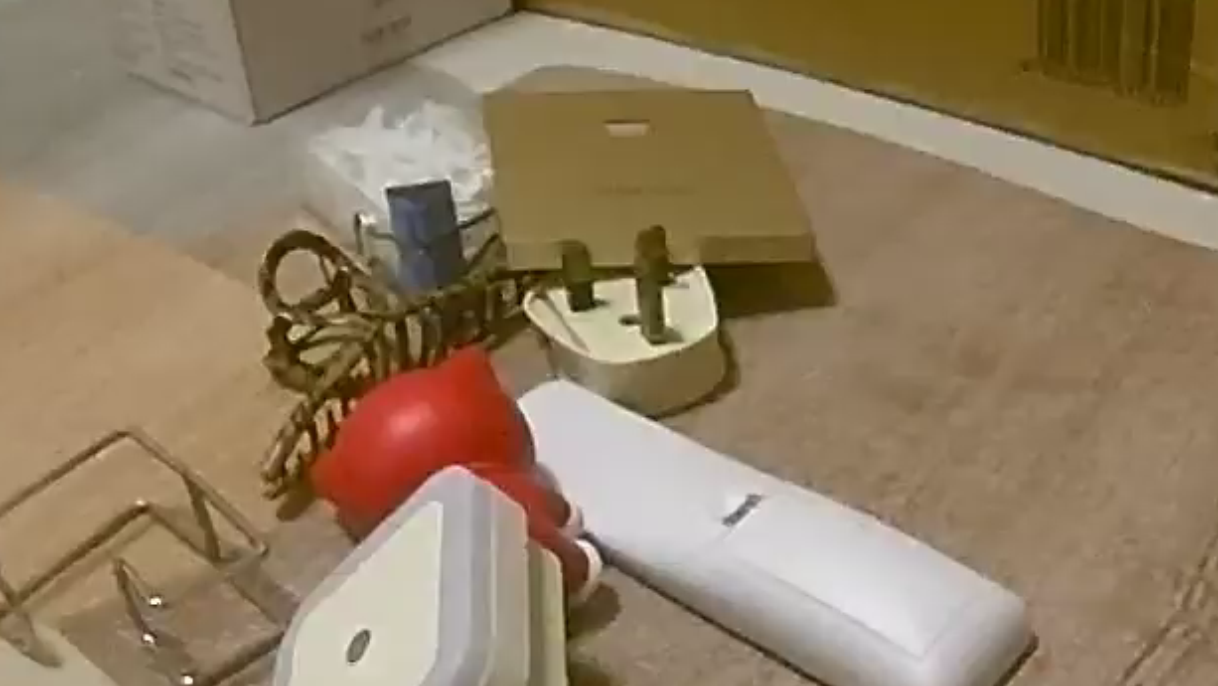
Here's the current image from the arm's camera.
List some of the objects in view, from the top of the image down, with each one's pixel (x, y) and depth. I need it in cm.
flat cardboard box: [595, 170]; 41.6 cm
brown cable: [336, 329]; 39.1 cm
red rubber bulb: [410, 426]; 32.8 cm

